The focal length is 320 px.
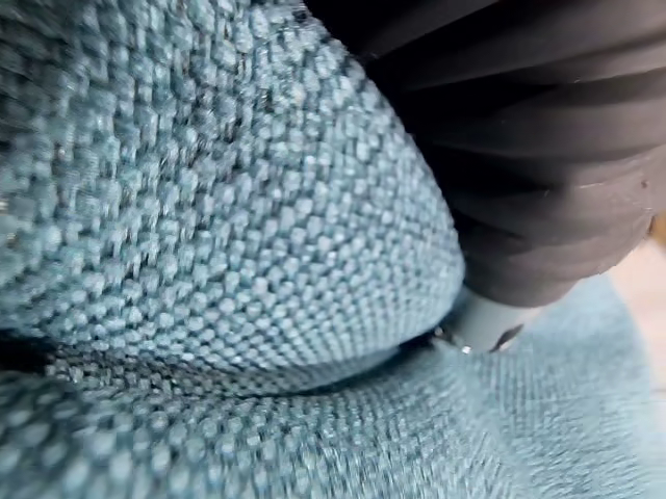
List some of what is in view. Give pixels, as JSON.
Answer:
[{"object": "dark hand cover", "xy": [542, 156]}, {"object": "teal weave", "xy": [209, 209]}]

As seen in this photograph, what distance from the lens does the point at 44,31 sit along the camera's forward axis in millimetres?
38

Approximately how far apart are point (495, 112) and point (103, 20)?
0.063 m

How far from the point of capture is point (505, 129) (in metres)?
0.063

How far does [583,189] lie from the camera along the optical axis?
0.069m

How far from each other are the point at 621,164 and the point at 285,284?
2.86 inches

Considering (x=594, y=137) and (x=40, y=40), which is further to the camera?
(x=594, y=137)

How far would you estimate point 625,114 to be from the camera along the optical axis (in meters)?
0.057

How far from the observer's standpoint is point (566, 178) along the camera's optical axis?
6.7 cm

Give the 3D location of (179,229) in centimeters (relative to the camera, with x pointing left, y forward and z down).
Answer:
(2.6, 5.2, -0.6)

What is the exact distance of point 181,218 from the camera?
5.1cm

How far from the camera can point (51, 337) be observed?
2.05 inches

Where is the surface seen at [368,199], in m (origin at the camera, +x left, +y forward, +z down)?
(-0.005, 0.062, -0.013)

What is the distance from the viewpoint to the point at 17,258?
0.045 m

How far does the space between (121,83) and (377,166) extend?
0.131 ft
